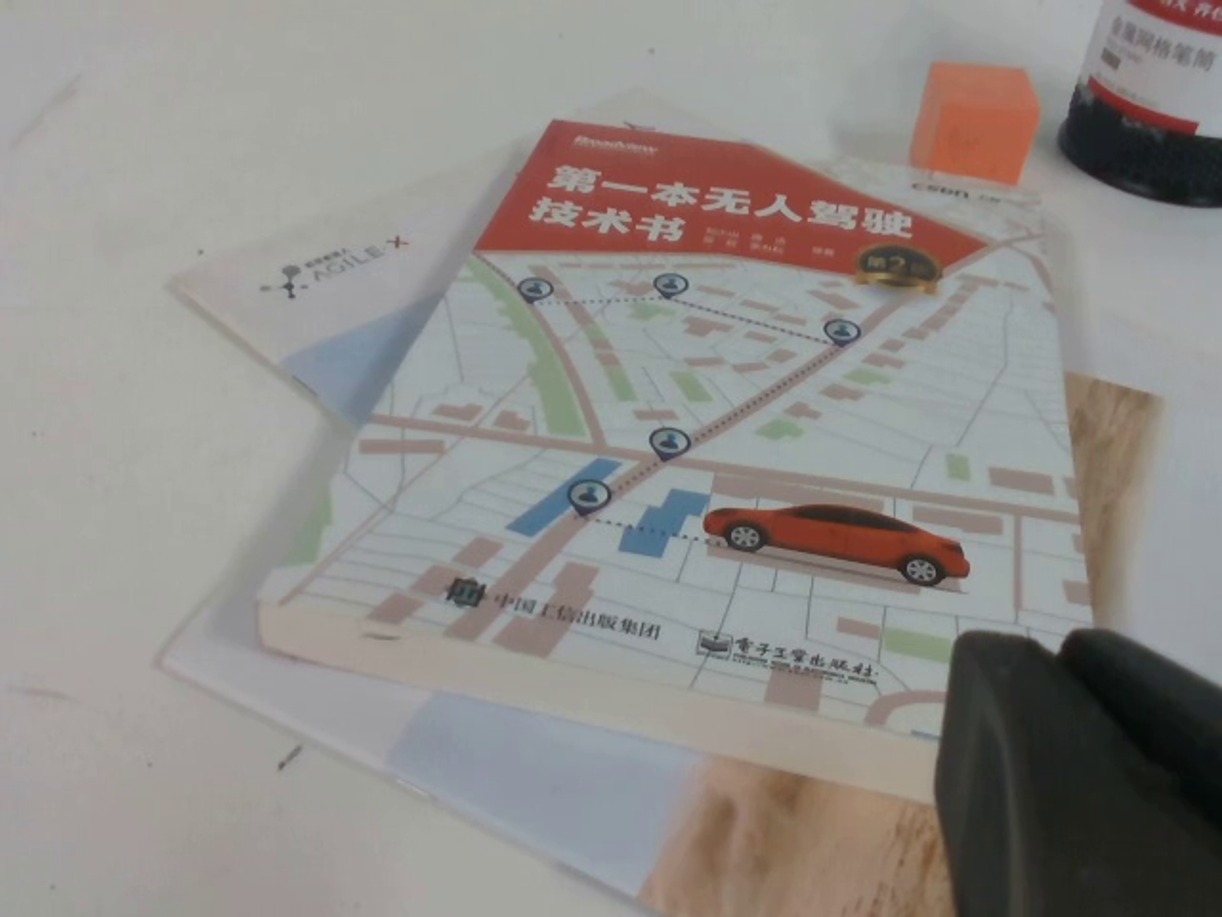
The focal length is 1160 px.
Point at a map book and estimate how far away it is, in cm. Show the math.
Location: (715, 447)
Edge pixels: (400, 366), (1078, 521)
Size in the image = sqrt((1078 - 400)^2 + (521 - 366)^2) = 695 px
Actual size: about 18.8 cm
Distance = focal length * actual size / size in the image = 1160 * 18.8 / 695 = 31.4 cm
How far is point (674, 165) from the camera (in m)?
0.438
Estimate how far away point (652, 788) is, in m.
0.246
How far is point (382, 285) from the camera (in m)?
0.393
